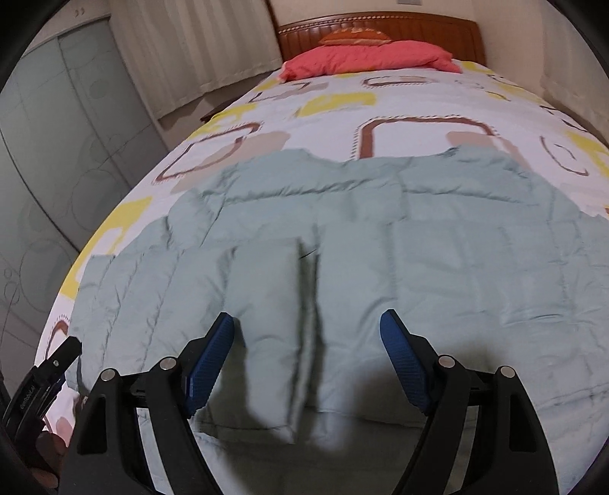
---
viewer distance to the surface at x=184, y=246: 205 mm
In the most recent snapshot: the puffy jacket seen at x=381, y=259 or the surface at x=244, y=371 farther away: The puffy jacket seen at x=381, y=259
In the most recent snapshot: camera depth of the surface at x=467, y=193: 169 mm
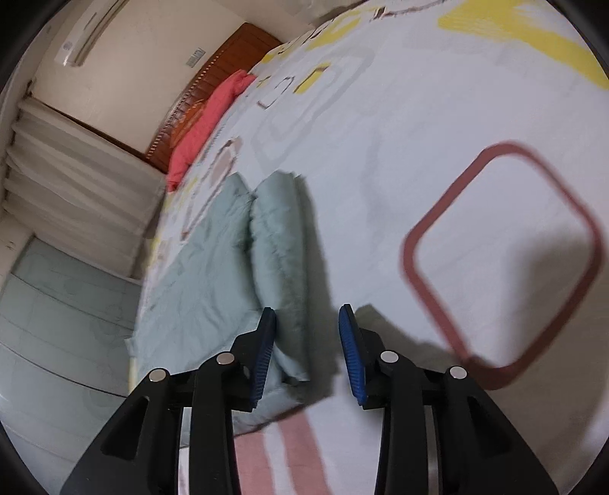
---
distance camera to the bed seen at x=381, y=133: 157 mm
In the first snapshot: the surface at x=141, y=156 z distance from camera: 1619 mm
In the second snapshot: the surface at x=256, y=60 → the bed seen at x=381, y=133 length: 1754 mm
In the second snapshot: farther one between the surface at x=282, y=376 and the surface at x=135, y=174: The surface at x=135, y=174
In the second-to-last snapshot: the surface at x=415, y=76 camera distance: 585 mm
